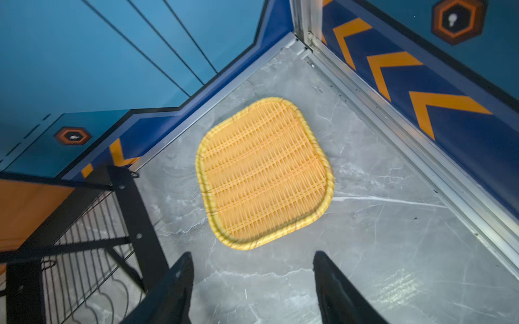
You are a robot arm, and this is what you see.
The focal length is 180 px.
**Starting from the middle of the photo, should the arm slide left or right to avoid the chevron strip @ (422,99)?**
Left

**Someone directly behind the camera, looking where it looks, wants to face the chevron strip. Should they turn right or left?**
Right

